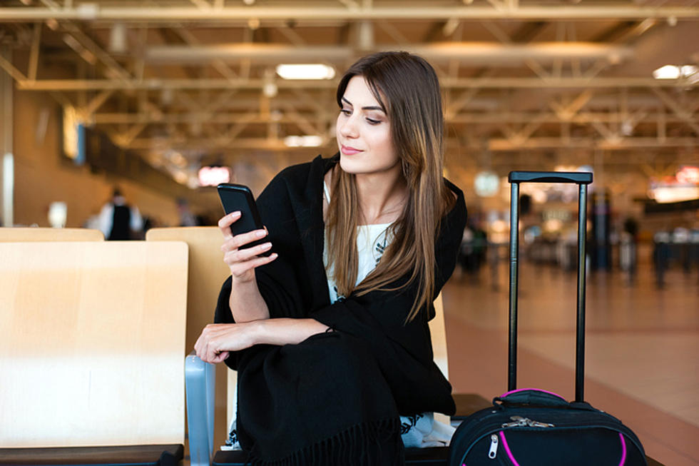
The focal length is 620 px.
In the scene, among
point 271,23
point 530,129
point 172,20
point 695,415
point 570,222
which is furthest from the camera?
point 570,222

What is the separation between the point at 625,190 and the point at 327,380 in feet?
101

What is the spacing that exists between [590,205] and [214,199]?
15492mm

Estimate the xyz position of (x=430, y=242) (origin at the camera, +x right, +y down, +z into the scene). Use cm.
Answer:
(19, 2, 147)

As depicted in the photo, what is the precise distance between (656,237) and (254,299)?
39.0ft

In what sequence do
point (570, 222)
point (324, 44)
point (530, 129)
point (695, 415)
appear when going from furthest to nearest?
point (570, 222)
point (530, 129)
point (324, 44)
point (695, 415)

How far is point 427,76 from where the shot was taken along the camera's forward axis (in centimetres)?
145

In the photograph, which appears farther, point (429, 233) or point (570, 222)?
point (570, 222)

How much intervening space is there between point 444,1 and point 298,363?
9573 mm

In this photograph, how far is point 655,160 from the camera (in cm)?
2675

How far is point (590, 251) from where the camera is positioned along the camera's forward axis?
576 inches

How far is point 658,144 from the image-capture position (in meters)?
18.4

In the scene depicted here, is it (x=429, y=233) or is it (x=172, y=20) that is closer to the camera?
(x=429, y=233)

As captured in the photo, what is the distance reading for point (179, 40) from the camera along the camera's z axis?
12.6 metres

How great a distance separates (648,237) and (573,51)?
17451 millimetres

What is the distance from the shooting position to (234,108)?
1769cm

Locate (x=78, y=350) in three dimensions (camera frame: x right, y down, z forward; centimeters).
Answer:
(-75, 32, 171)

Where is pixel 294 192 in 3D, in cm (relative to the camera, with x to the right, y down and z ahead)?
(-14, -10, 152)

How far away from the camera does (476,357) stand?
430 cm

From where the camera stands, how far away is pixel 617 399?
3111 millimetres

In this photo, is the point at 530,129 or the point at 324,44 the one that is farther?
the point at 530,129

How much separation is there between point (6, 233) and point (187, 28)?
10310 millimetres

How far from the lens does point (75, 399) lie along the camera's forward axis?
1.67 metres
